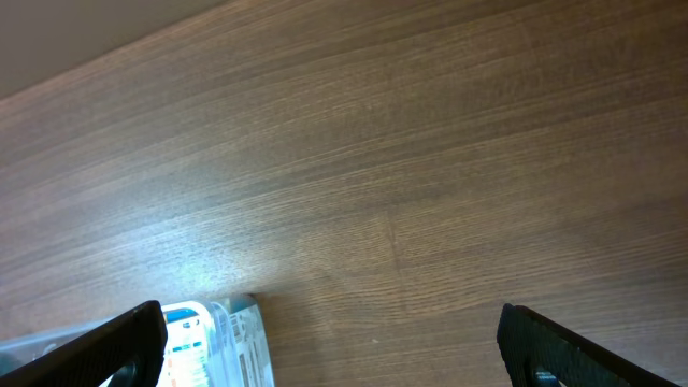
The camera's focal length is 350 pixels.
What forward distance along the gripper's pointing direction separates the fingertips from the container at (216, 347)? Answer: 12.2 centimetres.
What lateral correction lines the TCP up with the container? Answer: Left: 9.7 centimetres.
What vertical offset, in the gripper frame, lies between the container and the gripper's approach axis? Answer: Down: 15.0 centimetres.
